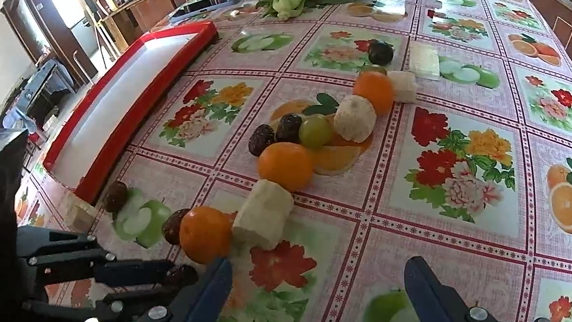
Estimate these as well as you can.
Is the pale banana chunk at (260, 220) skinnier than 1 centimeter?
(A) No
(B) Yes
A

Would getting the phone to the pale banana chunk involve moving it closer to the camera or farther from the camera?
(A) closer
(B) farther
A

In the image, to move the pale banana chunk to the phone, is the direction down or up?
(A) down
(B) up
B

